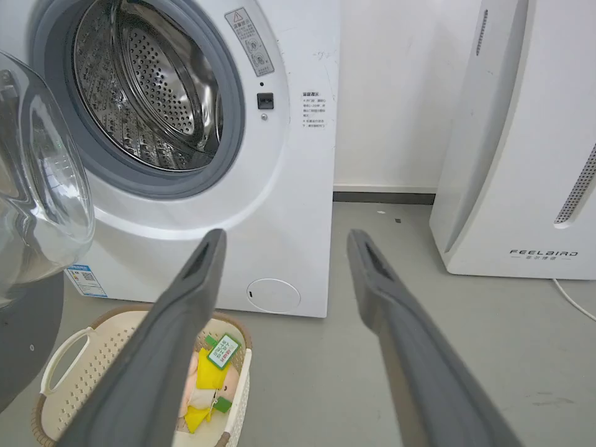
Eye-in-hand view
The white FEELAIR appliance @ <542, 156> sits 22 inches from the camera.
The spot at pixel <555, 244> lies at roughly 27 inches from the camera.
The z-distance from the camera to the spot at pixel <352, 418> is 21 inches.
Checking the spot at pixel <333, 331> against the spot at pixel <11, 19>, the one with less depth is the spot at pixel <11, 19>.
Comparing how far the spot at pixel <285, 413> and the spot at pixel <474, 61> are from the camera, the farther is the spot at pixel <474, 61>.
The estimated depth of the spot at pixel <568, 36> from the camera is 18 inches.
